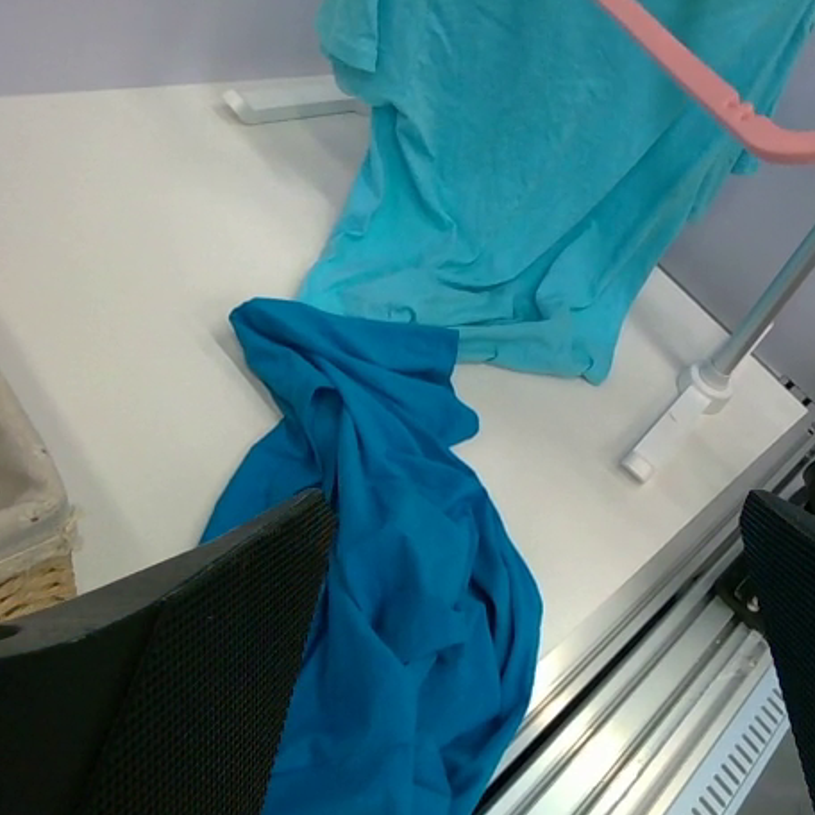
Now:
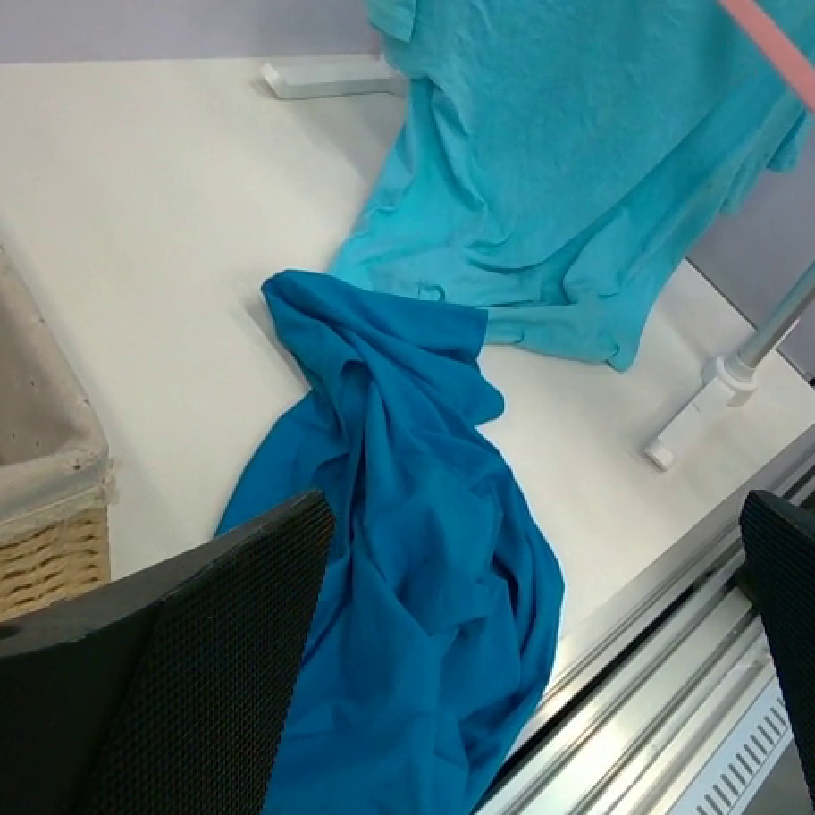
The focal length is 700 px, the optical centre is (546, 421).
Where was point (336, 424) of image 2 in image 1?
[309, 451]
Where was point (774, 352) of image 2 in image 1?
[749, 358]
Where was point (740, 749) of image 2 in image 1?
[726, 760]
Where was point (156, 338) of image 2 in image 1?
[124, 373]
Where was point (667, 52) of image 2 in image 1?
[628, 67]
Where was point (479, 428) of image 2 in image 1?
[454, 449]
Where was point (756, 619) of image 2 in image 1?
[739, 627]
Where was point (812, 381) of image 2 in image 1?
[788, 384]
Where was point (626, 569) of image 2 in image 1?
[606, 583]
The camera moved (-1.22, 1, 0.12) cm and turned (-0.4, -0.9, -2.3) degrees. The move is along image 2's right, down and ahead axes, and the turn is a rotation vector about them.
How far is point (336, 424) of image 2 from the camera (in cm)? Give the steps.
Same point in image 1: (309, 451)
Lens distortion: small
Corrected for the turn = (309, 451) rotated by (0.4, 0.9, 2.3) degrees = (320, 437)
Parallax in x = 320 - 336 = -16 px
Pixels from centre = 320 - 546 = -226 px
Depth = (focal length * move right - pixels from centre * move ahead) / parallax = (700 * (-1.22) - (-226) * 0.12) / (-16) = (-854 - (-27.12)) / (-16) = -826.88 / (-16) = 51.7 cm
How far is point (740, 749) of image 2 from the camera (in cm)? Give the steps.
Same point in image 1: (726, 760)
Lens distortion: small
Corrected for the turn = (726, 760) rotated by (0.4, 0.9, 2.3) degrees = (723, 762)
Parallax in x = 723 - 740 = -17 px
Pixels from centre = 723 - 546 = 177 px
Depth = (focal length * move right - pixels from centre * move ahead) / parallax = (700 * (-1.22) - 177 * 0.12) / (-17) = (-854 - 21.24) / (-17) = -875.24 / (-17) = 51.5 cm
